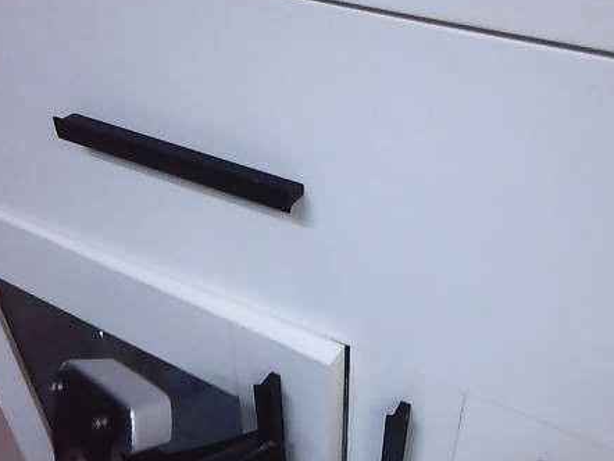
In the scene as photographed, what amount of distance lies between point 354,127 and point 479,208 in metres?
0.064

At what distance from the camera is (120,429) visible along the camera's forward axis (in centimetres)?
29.4

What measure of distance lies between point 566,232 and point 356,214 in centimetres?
9.6

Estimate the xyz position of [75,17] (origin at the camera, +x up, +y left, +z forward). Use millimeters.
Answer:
(105, 113, 323)

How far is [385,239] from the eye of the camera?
0.297 m

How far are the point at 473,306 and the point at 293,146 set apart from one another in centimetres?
11.2

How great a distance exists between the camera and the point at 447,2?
222 millimetres

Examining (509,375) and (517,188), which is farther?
(509,375)

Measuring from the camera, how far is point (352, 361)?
35.9 centimetres

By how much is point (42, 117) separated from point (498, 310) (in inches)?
10.94

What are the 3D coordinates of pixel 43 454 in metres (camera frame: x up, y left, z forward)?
(-0.239, 0.278, 0.707)

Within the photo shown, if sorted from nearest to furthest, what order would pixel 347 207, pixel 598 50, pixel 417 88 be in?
pixel 598 50 → pixel 417 88 → pixel 347 207

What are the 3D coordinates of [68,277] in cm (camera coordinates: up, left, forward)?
(-3.3, 16.8, 46.8)

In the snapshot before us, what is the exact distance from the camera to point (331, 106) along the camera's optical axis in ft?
0.892

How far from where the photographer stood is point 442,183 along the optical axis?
0.865 feet

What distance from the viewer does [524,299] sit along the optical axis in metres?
0.273

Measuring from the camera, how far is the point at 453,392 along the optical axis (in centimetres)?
33.0

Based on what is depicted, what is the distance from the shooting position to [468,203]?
26.2cm

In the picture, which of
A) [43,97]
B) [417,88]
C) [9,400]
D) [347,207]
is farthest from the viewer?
[9,400]

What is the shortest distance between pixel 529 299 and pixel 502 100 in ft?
0.305

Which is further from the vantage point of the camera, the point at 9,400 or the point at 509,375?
the point at 9,400

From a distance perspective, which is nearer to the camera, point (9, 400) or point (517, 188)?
point (517, 188)

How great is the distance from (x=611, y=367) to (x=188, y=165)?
0.724 feet
